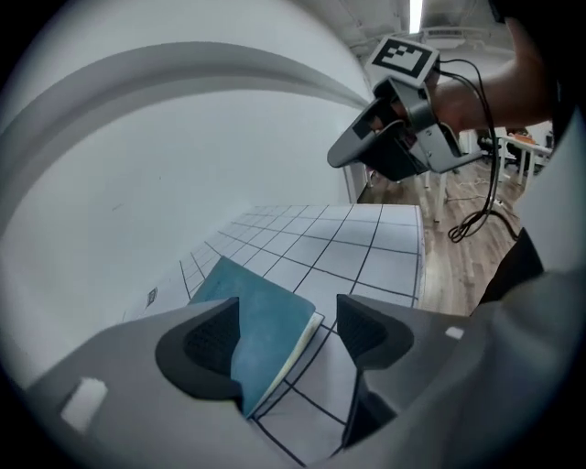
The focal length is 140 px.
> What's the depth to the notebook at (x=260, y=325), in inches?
4.9
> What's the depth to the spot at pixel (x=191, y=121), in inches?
14.6
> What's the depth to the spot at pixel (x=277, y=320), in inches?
4.8
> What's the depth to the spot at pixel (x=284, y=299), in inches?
5.3
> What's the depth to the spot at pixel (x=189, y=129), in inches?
14.8
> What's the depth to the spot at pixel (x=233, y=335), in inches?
2.9
